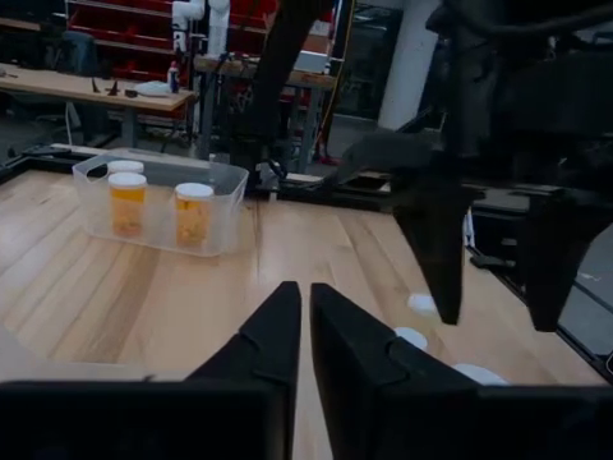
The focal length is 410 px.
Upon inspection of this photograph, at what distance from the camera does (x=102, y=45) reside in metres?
3.638

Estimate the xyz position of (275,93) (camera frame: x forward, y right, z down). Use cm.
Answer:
(61.1, -4.7, -20.1)

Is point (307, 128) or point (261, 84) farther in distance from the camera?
point (307, 128)

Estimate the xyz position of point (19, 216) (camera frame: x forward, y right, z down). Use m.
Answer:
(0.516, -0.380, -0.018)

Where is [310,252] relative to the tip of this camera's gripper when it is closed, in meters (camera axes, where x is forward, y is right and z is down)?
(0.468, 0.004, 0.011)

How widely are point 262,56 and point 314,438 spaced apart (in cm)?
47.7

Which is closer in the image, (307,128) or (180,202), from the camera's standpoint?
(180,202)

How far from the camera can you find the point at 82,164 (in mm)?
527

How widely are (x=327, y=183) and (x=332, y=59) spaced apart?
1.919 metres

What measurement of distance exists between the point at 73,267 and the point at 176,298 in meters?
0.125

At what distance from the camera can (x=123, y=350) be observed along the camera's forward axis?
1.084 feet

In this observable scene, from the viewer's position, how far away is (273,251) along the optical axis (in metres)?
0.557

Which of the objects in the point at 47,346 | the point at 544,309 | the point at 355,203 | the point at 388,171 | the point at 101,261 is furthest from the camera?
the point at 355,203

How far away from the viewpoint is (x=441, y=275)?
9.27 inches

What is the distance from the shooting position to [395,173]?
22.5 cm

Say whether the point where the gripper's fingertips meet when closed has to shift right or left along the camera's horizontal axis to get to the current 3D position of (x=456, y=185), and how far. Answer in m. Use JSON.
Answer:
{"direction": "right", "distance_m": 0.081}

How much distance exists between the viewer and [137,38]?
3697 mm

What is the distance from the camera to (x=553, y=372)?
0.424 m

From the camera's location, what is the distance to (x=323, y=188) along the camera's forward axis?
78.2 centimetres

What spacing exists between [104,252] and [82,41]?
3.426 metres

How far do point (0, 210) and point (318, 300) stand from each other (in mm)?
596

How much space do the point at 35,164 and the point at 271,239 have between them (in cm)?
44.9

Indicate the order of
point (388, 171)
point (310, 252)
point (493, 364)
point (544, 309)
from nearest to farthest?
1. point (388, 171)
2. point (544, 309)
3. point (493, 364)
4. point (310, 252)

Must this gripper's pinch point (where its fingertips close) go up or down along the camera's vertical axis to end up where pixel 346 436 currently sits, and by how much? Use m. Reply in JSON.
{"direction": "down", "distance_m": 0.018}

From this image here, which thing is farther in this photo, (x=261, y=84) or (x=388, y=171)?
(x=261, y=84)

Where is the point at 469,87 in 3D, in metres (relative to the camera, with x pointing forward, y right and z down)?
(0.243, 0.092, -0.081)

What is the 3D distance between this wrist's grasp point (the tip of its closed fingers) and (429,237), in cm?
14.0
